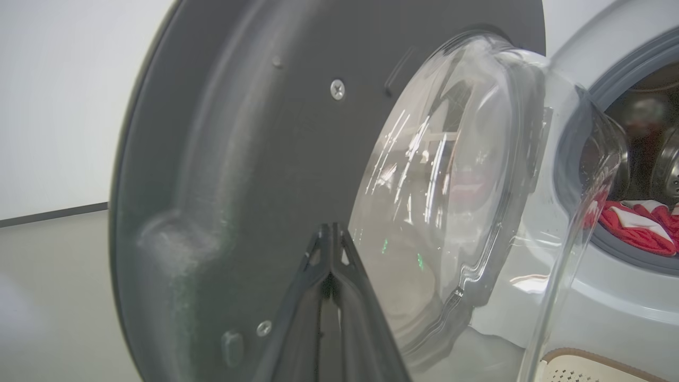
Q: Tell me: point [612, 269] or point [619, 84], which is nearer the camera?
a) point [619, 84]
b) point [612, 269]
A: a
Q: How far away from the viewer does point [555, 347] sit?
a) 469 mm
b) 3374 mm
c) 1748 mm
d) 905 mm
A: a
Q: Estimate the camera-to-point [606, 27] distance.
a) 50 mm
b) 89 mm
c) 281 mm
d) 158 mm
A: c
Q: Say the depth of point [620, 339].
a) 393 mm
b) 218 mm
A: a
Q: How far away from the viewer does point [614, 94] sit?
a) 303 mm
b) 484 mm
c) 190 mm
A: a
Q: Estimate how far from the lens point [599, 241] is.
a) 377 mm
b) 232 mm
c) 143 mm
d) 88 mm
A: a
